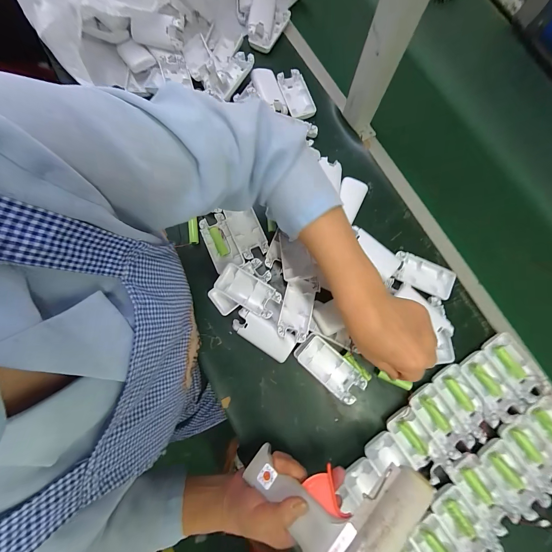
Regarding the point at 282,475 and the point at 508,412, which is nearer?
the point at 282,475

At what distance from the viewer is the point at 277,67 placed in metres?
0.465

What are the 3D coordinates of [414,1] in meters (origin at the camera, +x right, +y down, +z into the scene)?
(0.149, -0.297, 0.279)

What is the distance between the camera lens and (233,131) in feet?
0.763

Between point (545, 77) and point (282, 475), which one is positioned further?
point (545, 77)

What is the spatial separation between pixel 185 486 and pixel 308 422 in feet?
0.599

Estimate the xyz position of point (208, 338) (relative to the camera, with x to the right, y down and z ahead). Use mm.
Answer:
(-102, 95, 394)

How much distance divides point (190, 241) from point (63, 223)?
0.794 feet

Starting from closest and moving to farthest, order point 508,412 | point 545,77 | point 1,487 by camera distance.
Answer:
point 1,487, point 508,412, point 545,77

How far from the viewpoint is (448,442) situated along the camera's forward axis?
0.363 metres

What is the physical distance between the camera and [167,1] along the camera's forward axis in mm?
417

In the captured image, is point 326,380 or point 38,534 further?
point 326,380

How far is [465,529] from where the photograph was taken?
0.338 metres

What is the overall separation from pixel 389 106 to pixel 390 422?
62.4 centimetres

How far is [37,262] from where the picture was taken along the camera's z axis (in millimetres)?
159

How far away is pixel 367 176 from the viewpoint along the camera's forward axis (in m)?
0.437

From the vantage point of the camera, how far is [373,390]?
1.265ft

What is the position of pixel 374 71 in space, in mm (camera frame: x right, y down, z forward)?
(139, -287, 362)

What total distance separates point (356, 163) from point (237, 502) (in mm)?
520

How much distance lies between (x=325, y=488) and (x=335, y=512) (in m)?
0.023

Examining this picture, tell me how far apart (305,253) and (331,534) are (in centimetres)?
32.9

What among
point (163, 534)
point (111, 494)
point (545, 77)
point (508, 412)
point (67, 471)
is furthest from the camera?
point (545, 77)

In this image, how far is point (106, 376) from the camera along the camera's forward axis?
0.659 ft
